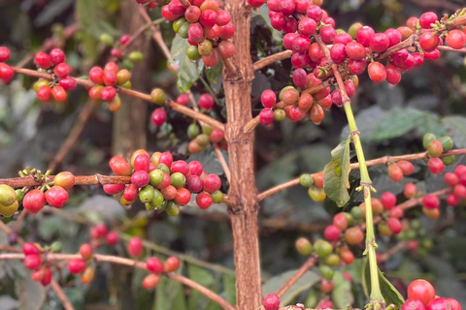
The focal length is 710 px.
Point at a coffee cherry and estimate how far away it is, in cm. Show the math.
Location: (421, 291)
Edge pixels: (408, 286), (434, 296)
Span in pixels = sqrt((434 - 408)^2 + (296 - 286)^2) = 28 px
Actual span ≈ 1.7 cm
Depth = focal length * actual span / span in pixels = 710 * 1.7 / 28 = 43.1 cm
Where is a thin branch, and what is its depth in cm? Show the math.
Location: (132, 94)
Edge pixels: (12, 67), (223, 125)
Span in pixels = sqrt((223 - 12)^2 + (125 - 67)^2) = 219 px
Actual span ≈ 17.9 cm
Depth = focal length * actual span / span in pixels = 710 * 17.9 / 219 = 58.0 cm
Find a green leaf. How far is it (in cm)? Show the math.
Location: (338, 174)
Edge pixels: (337, 204), (341, 142)
Span in pixels = sqrt((341 - 337)^2 + (204 - 142)^2) = 62 px
Actual span ≈ 4.2 cm
Depth = focal length * actual span / span in pixels = 710 * 4.2 / 62 = 48.1 cm
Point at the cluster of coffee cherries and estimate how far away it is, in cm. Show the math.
Location: (164, 182)
Edge pixels: (114, 172), (222, 194)
Span in pixels = sqrt((222 - 114)^2 + (194 - 172)^2) = 110 px
Actual span ≈ 7.6 cm
Depth = focal length * actual span / span in pixels = 710 * 7.6 / 110 = 49.1 cm
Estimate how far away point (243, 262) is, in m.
0.537
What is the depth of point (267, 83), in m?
0.585
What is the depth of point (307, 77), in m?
0.504
